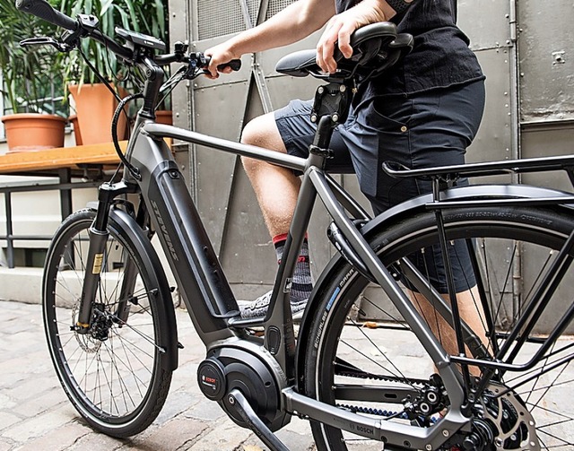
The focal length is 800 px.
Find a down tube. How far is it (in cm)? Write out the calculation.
Pixel: (184, 240)
Edges: (141, 134), (221, 339)
Span in the image = √((221 - 141)² + (339 - 134)²) = 220 px
True span ≈ 56.5 cm
Depth = focal length · true span / span in the image = 800 · 56.5 / 220 = 205.5 cm
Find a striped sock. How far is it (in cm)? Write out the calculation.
Pixel: (300, 272)
Edges: (285, 233), (306, 300)
Span in the image = √((306 - 285)² + (300 - 233)²) = 70 px
True span ≈ 17.7 cm
Depth = focal length · true span / span in the image = 800 · 17.7 / 70 = 202.3 cm
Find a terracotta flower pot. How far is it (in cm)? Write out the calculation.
Pixel: (96, 113)
Edges: (84, 84), (109, 142)
Span in the image = √((109 - 84)² + (142 - 84)²) = 63 px
True span ≈ 30.0 cm
Depth = focal length · true span / span in the image = 800 · 30.0 / 63 = 381.0 cm
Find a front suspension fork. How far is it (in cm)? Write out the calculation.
Pixel: (99, 251)
Edges: (81, 332), (113, 185)
Span in the image = √((113 - 81)² + (332 - 185)²) = 150 px
True span ≈ 41.9 cm
Depth = focal length · true span / span in the image = 800 · 41.9 / 150 = 223.5 cm
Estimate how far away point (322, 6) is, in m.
2.126
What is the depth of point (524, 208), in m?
1.546
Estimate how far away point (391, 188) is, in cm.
181.8
